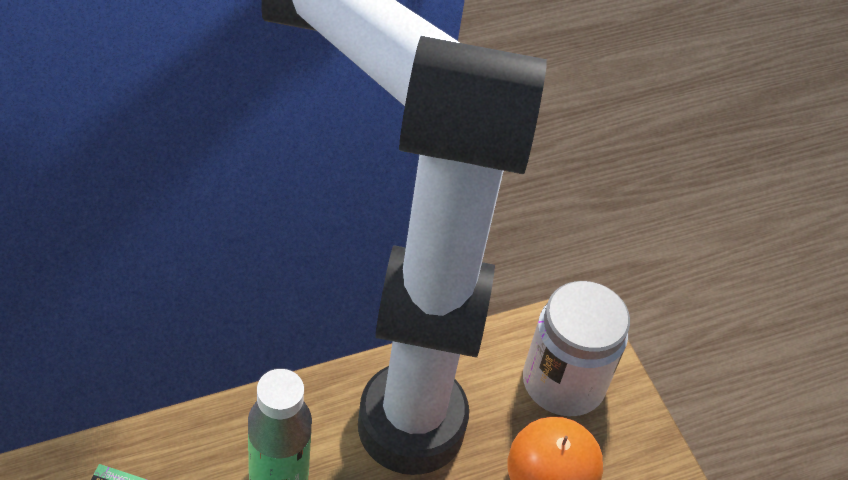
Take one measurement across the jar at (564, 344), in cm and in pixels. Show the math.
Real size ≈ 6.4 cm
Edge pixels: (534, 335), (618, 361)
Size in pixels = √((618 − 534)² + (361 − 335)²) = 88 px
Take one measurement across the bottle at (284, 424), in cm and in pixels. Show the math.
Real size ≈ 4.1 cm
Edge pixels: (248, 424), (311, 424)
Size in pixels = 311 − 248 = 63 px
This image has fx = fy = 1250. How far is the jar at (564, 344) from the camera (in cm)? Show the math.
Distance = focal length × real size / size in pixels = 1250 × 6.4 / 88 = 90.9 cm
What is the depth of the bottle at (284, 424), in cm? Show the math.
Distance = focal length × real size / size in pixels = 1250 × 4.1 / 63 = 81.3 cm
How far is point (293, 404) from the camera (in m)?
0.797
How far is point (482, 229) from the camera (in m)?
0.722
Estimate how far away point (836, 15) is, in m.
2.219
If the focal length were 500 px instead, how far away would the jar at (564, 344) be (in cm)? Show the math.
Distance = focal length × real size / size in pixels = 500 × 6.4 / 88 = 36.4 cm
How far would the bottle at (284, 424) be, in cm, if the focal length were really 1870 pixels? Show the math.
Distance = focal length × real size / size in pixels = 1870 × 4.1 / 63 = 121.7 cm
